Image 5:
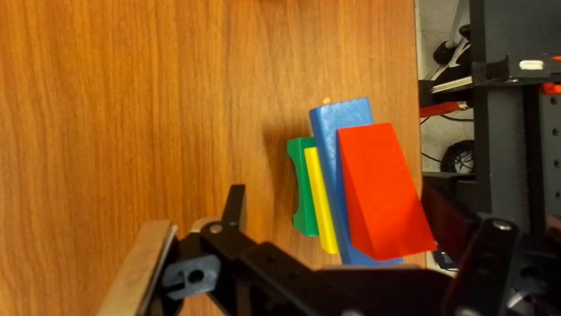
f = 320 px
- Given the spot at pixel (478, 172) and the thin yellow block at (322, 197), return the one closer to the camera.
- The thin yellow block at (322, 197), by the look of it.
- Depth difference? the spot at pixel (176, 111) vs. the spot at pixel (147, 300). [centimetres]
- Just about 12.7cm.
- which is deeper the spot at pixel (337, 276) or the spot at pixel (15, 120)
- My answer is the spot at pixel (15, 120).
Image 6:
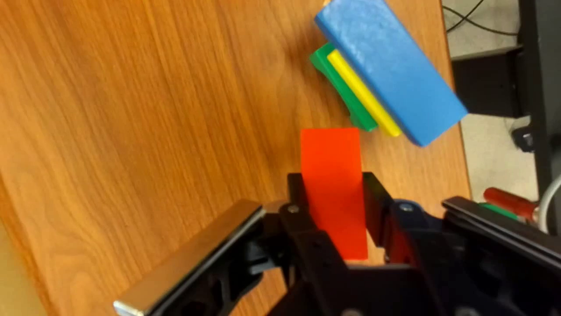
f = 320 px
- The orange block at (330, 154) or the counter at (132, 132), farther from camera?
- The farther one is the counter.
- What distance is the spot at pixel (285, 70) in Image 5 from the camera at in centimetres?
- It's about 22.4cm away.
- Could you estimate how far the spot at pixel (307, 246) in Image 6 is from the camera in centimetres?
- Its depth is about 9.6cm.
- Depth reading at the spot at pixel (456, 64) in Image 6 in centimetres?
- 42.6cm from the camera.
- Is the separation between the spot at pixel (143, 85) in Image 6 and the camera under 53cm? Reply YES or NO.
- YES.
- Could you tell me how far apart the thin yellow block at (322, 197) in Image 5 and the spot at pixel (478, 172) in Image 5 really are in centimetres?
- Just about 17.5cm.
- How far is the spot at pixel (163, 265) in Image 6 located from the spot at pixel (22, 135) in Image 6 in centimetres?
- Around 20.1cm, point to point.
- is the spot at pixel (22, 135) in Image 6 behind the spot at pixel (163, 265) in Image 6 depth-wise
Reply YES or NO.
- YES.
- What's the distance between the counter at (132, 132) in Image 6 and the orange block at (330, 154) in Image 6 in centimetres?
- I get 14.5cm.
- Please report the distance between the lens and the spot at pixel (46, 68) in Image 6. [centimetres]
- It's about 21.7cm away.
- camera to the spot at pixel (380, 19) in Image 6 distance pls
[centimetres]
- Maybe 15.8cm.
